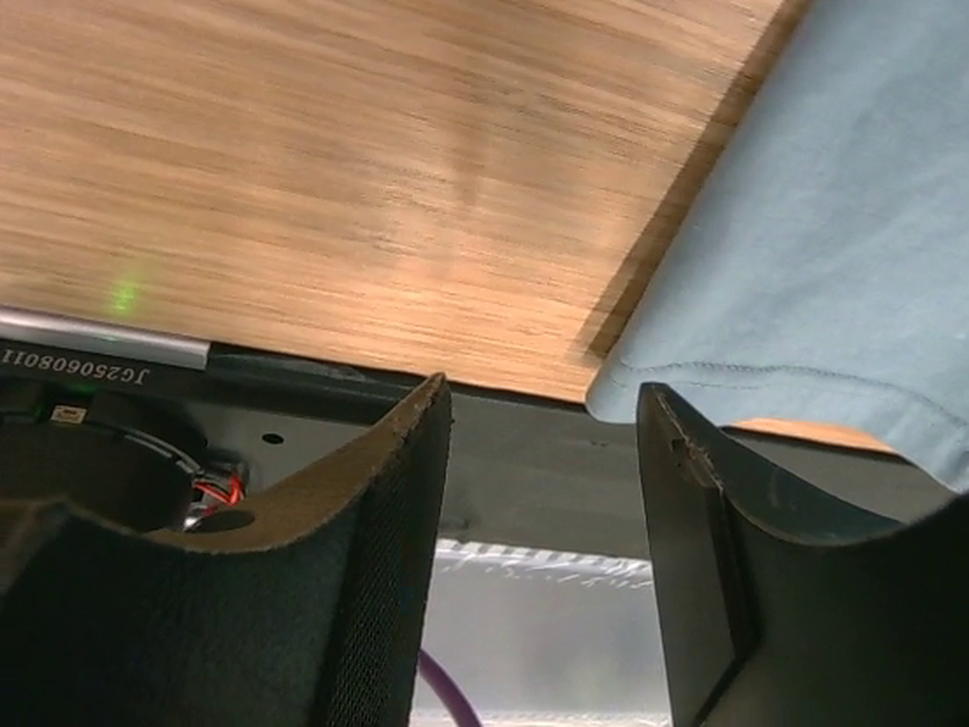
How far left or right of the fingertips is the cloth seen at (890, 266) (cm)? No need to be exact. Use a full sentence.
The left/right gap between the gripper fingers and the cloth seen at (890, 266) measures 8 cm to the right.

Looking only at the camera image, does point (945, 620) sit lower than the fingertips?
Yes.

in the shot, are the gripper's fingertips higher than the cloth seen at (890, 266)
No.

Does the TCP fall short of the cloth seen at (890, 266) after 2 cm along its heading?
Yes

